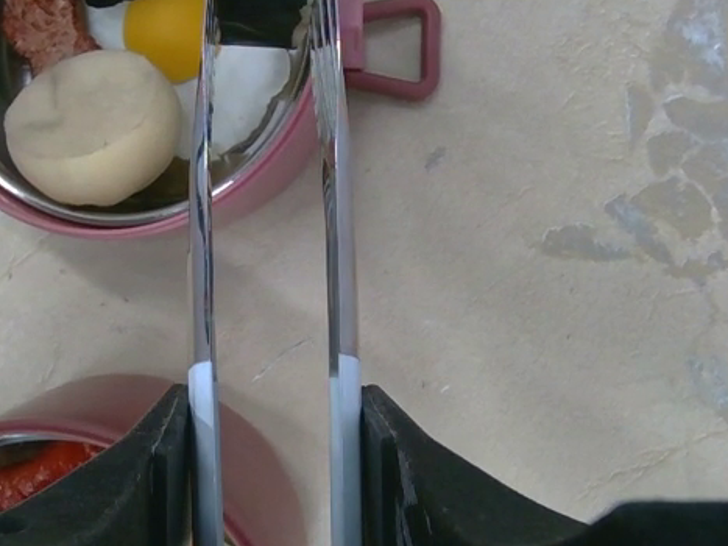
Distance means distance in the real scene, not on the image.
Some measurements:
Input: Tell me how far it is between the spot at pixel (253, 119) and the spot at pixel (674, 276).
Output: about 174mm
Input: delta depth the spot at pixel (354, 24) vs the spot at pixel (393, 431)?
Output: about 93mm
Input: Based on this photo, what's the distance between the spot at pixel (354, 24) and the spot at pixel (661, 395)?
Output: about 185mm
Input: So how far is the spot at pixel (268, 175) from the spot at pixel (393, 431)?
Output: about 132mm
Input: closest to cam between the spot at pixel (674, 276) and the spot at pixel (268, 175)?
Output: the spot at pixel (268, 175)
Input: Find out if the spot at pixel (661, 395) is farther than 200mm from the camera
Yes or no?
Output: yes
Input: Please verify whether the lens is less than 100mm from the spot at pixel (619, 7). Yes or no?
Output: no
